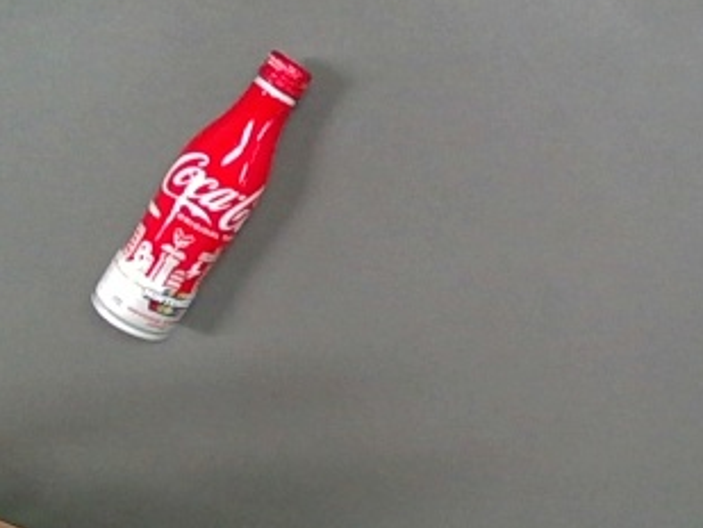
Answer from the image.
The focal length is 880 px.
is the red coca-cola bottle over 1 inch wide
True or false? True.
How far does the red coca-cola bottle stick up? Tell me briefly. In this pose, the height of the red coca-cola bottle is 1.9 inches.
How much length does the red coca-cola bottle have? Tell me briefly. The real-world length of the red coca-cola bottle comes to approximately 7.7 inches.
